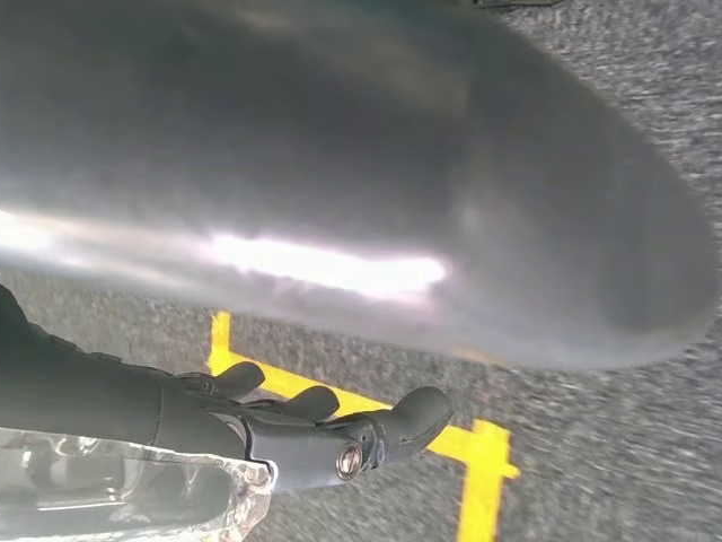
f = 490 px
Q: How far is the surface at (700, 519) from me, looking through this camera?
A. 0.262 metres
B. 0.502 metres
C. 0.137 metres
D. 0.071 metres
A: B
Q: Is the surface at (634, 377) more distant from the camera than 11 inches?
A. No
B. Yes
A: B
